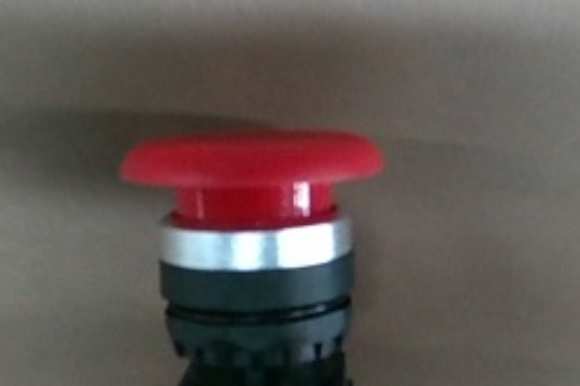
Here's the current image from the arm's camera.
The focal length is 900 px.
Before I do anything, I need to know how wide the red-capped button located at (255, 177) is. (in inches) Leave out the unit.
0.5

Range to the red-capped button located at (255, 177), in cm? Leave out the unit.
12.5

